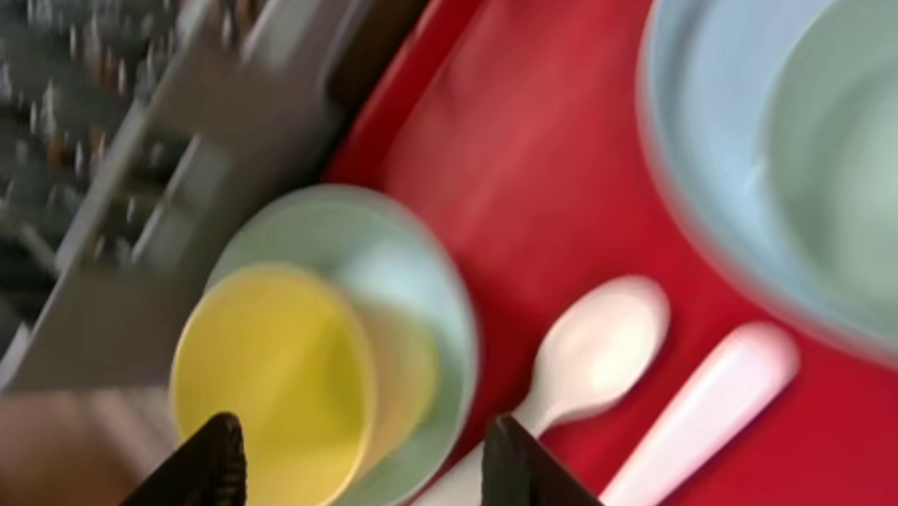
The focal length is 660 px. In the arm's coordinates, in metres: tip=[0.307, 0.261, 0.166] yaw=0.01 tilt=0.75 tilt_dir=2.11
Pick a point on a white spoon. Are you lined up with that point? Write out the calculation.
White spoon: at (603, 339)
Where the gripper would land if lowered vertically: (549, 379)
Offset right in the image: about 0.019 m
Offset up in the image: about 0.015 m
Image right, in the arm's axes = (cos(yaw), sin(yaw)) = (cos(0.01), sin(0.01)) = (1.000, 0.010)
Image up, in the arm's axes = (-sin(yaw), cos(yaw)) = (-0.010, 1.000)
Move = offset right * image right + offset up * image up = 0.019 * (1.000, 0.010) + 0.015 * (-0.010, 1.000) = (0.019, 0.015) m
New position = tip + move = (0.307, 0.261) + (0.019, 0.015) = (0.326, 0.276) m
Length of the move = sqrt(0.019^2 + 0.015^2) = 0.024 m
Lined up (within 0.02 m)? 0.024 >= 0.02, so no
